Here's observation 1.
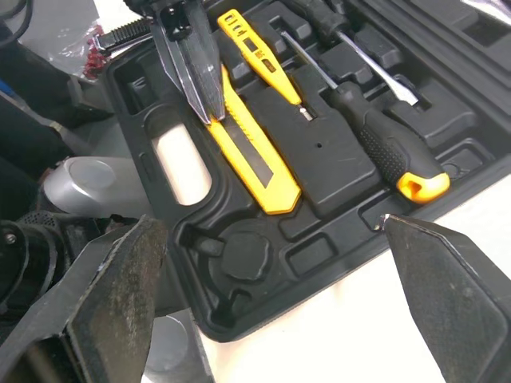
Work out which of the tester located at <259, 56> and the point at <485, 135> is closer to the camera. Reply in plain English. The point at <485, 135> is nearer.
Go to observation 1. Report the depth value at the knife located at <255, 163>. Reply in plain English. Its depth is about 18.9 centimetres.
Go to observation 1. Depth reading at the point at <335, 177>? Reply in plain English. Estimated at 16.8 centimetres.
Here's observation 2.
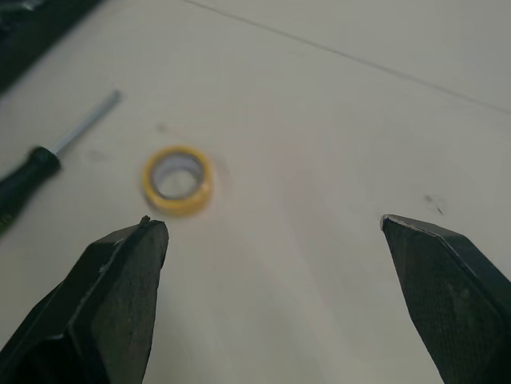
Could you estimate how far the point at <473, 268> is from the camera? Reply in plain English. Its depth is about 6.2 centimetres.
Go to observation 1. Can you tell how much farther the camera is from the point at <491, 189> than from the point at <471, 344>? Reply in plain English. That's about 8.7 centimetres.
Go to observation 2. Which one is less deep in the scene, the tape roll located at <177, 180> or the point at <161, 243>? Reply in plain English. The point at <161, 243>, I think.
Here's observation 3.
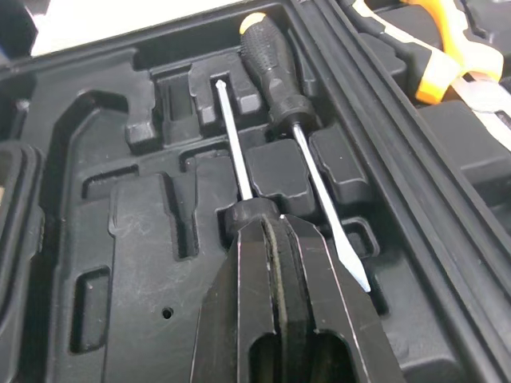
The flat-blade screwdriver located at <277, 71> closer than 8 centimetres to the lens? No.
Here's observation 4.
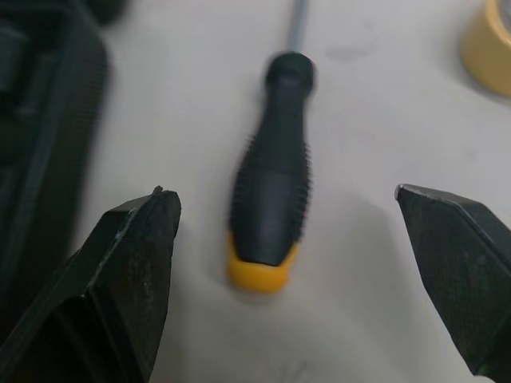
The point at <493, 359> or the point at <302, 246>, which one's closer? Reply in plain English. The point at <493, 359> is nearer.
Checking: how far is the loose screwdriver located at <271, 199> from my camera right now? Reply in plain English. Roughly 9.1 centimetres from the viewpoint.
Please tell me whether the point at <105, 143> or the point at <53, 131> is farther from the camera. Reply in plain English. The point at <105, 143> is deeper.
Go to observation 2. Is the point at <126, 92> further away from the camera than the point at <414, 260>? Yes.
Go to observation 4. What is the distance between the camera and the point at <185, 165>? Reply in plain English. Approximately 11.1 centimetres.
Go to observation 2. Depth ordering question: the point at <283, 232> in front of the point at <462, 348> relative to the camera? No.
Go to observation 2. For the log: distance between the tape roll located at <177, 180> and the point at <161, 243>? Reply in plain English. ~10.8 centimetres
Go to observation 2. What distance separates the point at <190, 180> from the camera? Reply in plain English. 20.1 centimetres.
